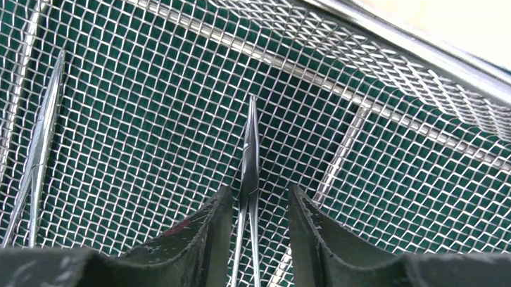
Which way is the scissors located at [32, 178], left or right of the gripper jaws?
Should be left.
